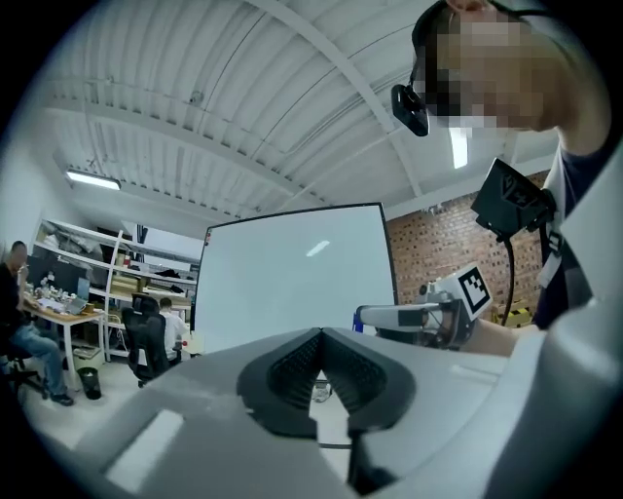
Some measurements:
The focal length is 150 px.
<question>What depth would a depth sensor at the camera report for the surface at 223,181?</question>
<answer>6.2 ft</answer>
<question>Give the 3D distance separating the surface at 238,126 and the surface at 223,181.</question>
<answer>3.1 ft</answer>
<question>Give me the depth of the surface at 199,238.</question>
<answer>9.0 ft</answer>
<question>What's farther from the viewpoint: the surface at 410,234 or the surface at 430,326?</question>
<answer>the surface at 410,234</answer>
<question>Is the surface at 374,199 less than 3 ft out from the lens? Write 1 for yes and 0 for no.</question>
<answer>0</answer>
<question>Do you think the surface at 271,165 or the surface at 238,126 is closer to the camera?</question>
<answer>the surface at 238,126</answer>
